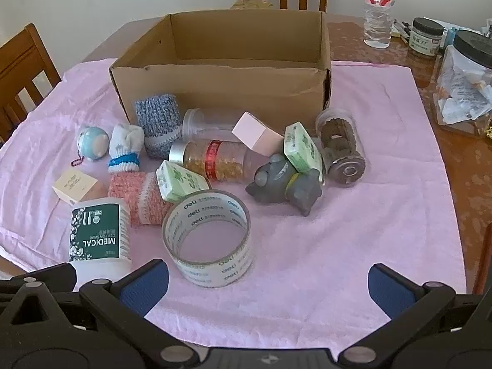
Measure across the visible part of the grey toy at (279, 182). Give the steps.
True size ≈ 6.8 cm
Edges: (256, 172), (317, 199)
Apparent size = √((317 - 256)² + (199 - 172)²) = 67 px
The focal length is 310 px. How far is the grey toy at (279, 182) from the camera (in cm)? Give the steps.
Distance = focal length × true size / apparent size = 310 × 6.8 / 67 = 31.5 cm
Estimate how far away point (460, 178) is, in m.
0.352
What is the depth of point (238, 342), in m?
0.240
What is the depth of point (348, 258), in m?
0.289
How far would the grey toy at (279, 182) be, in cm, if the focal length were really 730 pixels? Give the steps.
Distance = focal length × true size / apparent size = 730 × 6.8 / 67 = 74.1 cm
